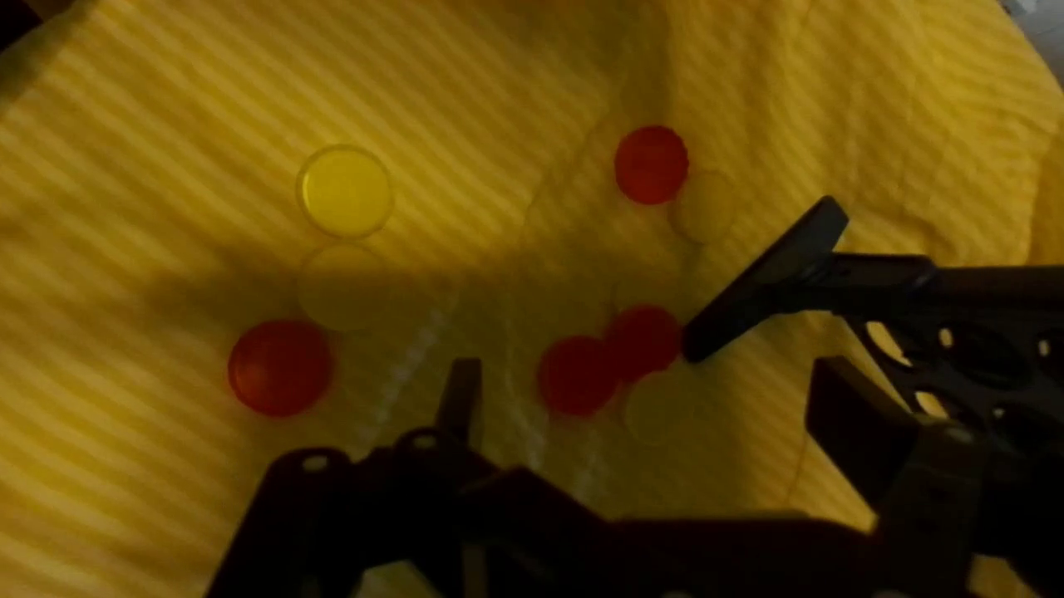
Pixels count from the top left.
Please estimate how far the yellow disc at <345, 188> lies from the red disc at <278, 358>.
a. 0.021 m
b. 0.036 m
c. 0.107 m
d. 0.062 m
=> d.
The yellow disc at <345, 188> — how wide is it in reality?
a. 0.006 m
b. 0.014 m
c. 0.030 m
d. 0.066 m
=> c.
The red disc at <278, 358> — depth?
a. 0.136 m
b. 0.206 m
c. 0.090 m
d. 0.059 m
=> b.
